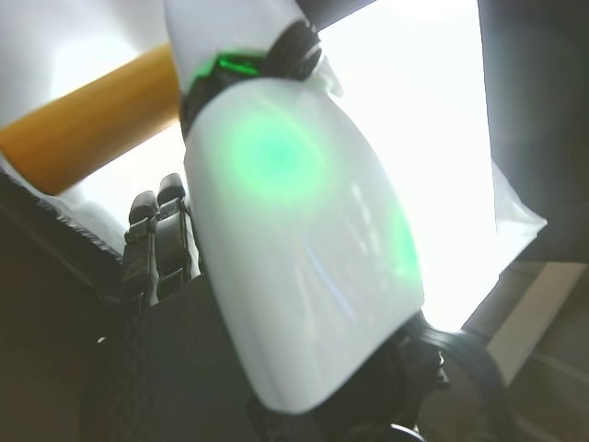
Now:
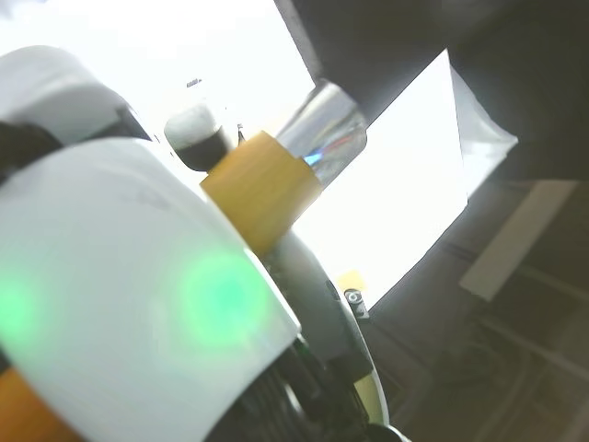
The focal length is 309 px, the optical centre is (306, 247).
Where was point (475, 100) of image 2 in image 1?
[508, 184]
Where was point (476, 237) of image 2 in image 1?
[488, 319]
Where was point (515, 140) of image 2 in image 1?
[545, 222]
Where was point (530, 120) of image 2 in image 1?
[558, 204]
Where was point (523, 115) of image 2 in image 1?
[551, 200]
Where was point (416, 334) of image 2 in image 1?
[430, 423]
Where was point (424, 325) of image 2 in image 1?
[439, 413]
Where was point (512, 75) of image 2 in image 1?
[541, 165]
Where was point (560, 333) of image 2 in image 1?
out of view
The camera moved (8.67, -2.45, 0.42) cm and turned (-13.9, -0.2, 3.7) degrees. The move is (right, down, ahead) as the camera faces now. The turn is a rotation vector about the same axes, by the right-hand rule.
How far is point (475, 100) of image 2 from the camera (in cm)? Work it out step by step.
Match in image 1: (508, 184)
Lens distortion: too large to triangulate
Depth by eye ≈ 54.9 cm
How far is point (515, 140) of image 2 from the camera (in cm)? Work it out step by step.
Match in image 1: (545, 222)
Lens distortion: too large to triangulate
Depth by eye ≈ 60.9 cm
